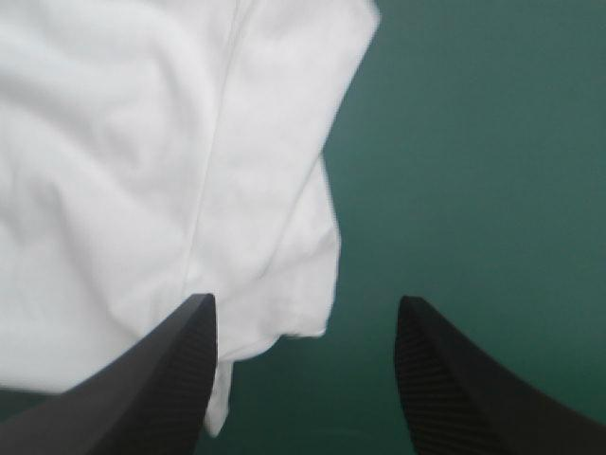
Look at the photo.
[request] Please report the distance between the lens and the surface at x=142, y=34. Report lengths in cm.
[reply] 25.0 centimeters
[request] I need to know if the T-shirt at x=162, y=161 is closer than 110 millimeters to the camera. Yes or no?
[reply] no
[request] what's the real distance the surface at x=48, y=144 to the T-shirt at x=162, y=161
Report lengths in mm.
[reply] 60 millimeters
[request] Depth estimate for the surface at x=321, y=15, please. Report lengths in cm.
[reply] 25.9 centimeters
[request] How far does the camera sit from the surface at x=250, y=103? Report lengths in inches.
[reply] 10.2 inches
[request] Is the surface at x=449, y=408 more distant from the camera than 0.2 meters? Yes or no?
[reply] no
